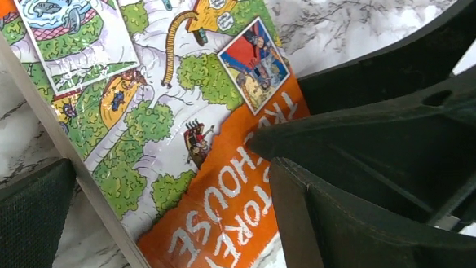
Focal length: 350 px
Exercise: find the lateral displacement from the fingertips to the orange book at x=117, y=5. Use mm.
21 millimetres to the left
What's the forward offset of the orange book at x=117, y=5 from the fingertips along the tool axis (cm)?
Approx. 4.6 centimetres
